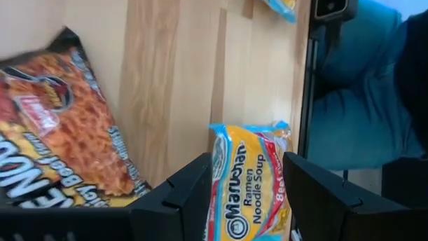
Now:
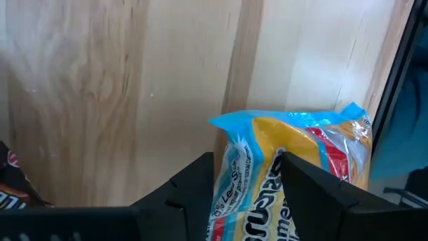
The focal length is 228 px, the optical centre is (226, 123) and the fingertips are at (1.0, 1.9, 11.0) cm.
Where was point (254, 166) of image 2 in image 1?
[228, 148]
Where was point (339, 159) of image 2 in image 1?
[271, 146]
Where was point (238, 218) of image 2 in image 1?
[223, 182]
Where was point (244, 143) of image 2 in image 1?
[223, 136]
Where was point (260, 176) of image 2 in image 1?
[232, 154]
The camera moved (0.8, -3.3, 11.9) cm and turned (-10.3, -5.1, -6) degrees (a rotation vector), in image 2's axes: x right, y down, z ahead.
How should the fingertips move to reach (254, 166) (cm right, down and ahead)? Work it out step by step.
Same point in image 1: (228, 148)
Lens distortion: small
With the camera's turn undone = (228, 148) rotated by (10.3, 5.1, 6) degrees = (248, 108)
Parallax in y = 108 - 166 = -58 px
Pixels from centre = 108 - 123 = -15 px
Depth = (focal length * move down - pixels from centre * move ahead) / parallax = (228 * (-3.3) - (-15) * 11.9) / (-58) = (-752.4 - (-178.5)) / (-58) = -573.9 / (-58) = 9.9 cm
Right of the camera = (x - centre x) * depth / focal length = (254 - 226) * 9.9 / 228 = 1.2 cm
Down from the camera = (y - centre y) * depth / focal length = (166 - 123) * 9.9 / 228 = 1.9 cm
From the fingertips = (right, down, depth) - fingertips = (1.2, 1.9, 9.9) - (1.0, 1.9, 11.0) = (0.2, 0.0, -1.1) cm
Between the fingers? yes
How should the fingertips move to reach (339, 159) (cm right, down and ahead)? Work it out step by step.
Same point in image 1: (271, 146)
Lens distortion: small
With the camera's turn undone = (271, 146) rotated by (10.3, 5.1, 6) degrees = (292, 111)
Parallax in y = 111 - 159 = -48 px
Pixels from centre = 111 - 123 = -12 px
Depth = (focal length * move down - pixels from centre * move ahead) / parallax = (228 * (-3.3) - (-12) * 11.9) / (-48) = (-752.4 - (-142.8)) / (-48) = -609.6 / (-48) = 12.7 cm
Right of the camera = (x - centre x) * depth / focal length = (339 - 226) * 12.7 / 228 = 6.3 cm
Down from the camera = (y - centre y) * depth / focal length = (159 - 123) * 12.7 / 228 = 2.0 cm
From the fingertips = (right, down, depth) - fingertips = (6.3, 2.0, 12.7) - (1.0, 1.9, 11.0) = (5.3, 0.1, 1.7) cm
Between the fingers? no
